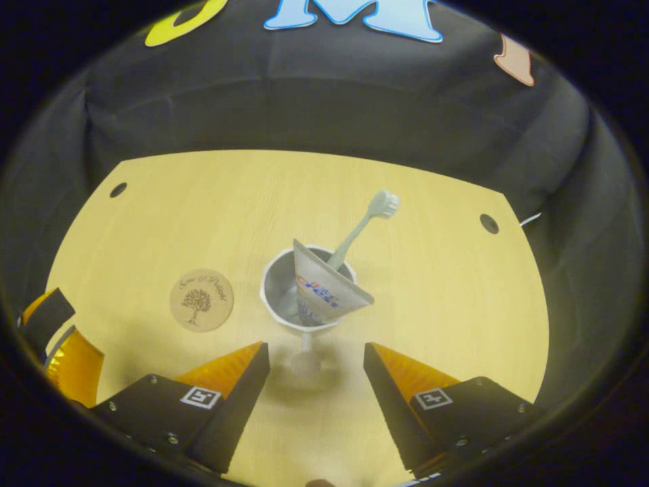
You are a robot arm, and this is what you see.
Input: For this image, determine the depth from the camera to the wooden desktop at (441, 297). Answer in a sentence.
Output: The wooden desktop at (441, 297) has a depth from the camera of 26.6 centimetres.
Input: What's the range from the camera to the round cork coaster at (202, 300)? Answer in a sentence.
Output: The round cork coaster at (202, 300) is at a depth of 22.9 centimetres.
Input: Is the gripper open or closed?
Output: It is open
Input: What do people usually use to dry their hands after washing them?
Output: A towel
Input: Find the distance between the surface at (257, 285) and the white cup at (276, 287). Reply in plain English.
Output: Straight-line distance, the surface at (257, 285) to the white cup at (276, 287): 7.4 centimetres.
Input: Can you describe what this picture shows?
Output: A gripper with black and orange fingers reaches over a light wooden table holding a cup with a toothbrush and a tube in it, next to a round coaster with a tree design.
